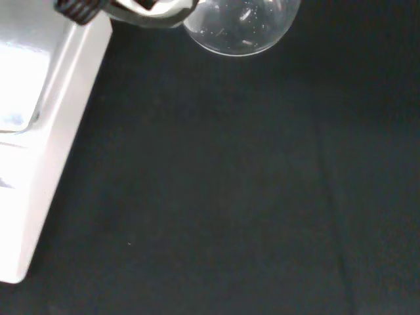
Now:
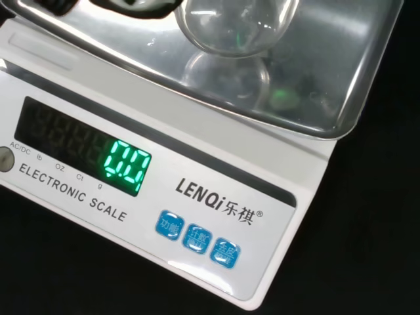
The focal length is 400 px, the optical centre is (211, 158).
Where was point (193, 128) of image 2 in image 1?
out of view
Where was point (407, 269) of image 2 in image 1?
[141, 221]
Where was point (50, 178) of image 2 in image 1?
out of view
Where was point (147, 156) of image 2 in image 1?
out of view
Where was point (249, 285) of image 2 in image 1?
[2, 260]
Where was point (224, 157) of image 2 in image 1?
out of view
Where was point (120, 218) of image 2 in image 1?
out of view
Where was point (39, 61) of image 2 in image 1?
out of view
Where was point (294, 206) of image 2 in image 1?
[20, 189]
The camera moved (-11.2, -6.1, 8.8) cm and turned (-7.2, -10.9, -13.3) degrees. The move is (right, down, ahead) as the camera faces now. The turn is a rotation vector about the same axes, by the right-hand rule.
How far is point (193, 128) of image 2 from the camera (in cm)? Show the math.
Match in image 1: out of view, so can't triangulate
Depth by eye ≈ 20.4 cm
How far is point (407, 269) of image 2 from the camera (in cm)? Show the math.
Match in image 1: (141, 221)
Lens distortion: small
Without the rotation = (141, 221) rotated by (7.2, 10.9, 13.3) degrees = (211, 161)
Parallax in x = 211 - 407 = -196 px
Pixels from centre = 211 - 211 = 0 px
Depth = (focal length · move right - pixels from centre · move ahead) / parallax = (400 · (-11.2) - 0 · 8.8) / (-196) = (-4480 - 0) / (-196) = -4480 / (-196) = 22.9 cm
